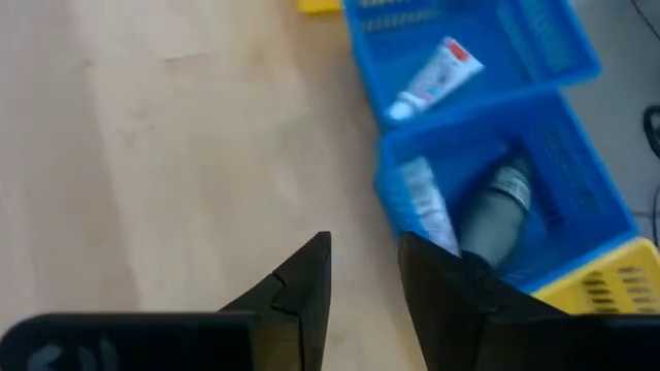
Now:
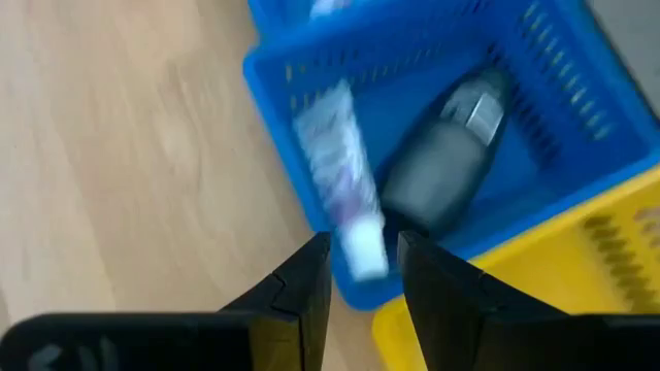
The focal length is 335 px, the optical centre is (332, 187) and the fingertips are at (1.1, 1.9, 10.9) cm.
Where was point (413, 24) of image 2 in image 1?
[479, 122]
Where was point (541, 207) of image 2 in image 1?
[557, 266]
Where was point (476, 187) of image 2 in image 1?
[518, 244]
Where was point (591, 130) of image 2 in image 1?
[588, 209]
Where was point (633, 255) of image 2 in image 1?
[618, 309]
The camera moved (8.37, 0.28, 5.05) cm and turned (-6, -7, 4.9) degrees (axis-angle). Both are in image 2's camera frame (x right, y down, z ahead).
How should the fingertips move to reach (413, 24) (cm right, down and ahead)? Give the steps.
Match in image 1: (479, 122)
Lens distortion: small
Corrected for the turn = (479, 122) rotated by (6, 7, -4.9) degrees = (528, 64)
Shift in x = 528 - 413 = 115 px
Pixels from centre = 528 - 332 = 196 px
Depth = (focal length * move right - pixels from centre * move ahead) / shift = (335 * 8.37 - 196 * 5.05) / 115 = (2803.95 - 989.8) / 115 = 1814.15 / 115 = 15.8 cm
Right of the camera = (x - centre x) * depth / focal length = (413 - 332) * 15.8 / 335 = 3.8 cm
Down from the camera = (y - centre y) * depth / focal length = (24 - 187) * 15.8 / 335 = -7.7 cm
Offset = (right, down, depth) - fingertips = (3.8, -7.7, 15.8) - (1.1, 1.9, 10.9) = (2.7, -9.6, 4.9) cm
Is that point where the fingertips would close? no
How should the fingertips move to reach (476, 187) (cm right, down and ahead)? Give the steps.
Match in image 1: (518, 244)
Lens distortion: small
Corrected for the turn = (518, 244) rotated by (6, 7, -4.9) degrees = (576, 193)
Shift in x = 576 - 476 = 100 px
Pixels from centre = 576 - 332 = 244 px
Depth = (focal length * move right - pixels from centre * move ahead) / shift = (335 * 8.37 - 244 * 5.05) / 100 = (2803.95 - 1232.2) / 100 = 1571.75 / 100 = 15.7 cm
Right of the camera = (x - centre x) * depth / focal length = (476 - 332) * 15.7 / 335 = 6.7 cm
Down from the camera = (y - centre y) * depth / focal length = (187 - 187) * 15.7 / 335 = 0.0 cm
Offset = (right, down, depth) - fingertips = (6.7, 0.0, 15.7) - (1.1, 1.9, 10.9) = (5.6, -1.9, 4.8) cm
Is that point where the fingertips would close? no
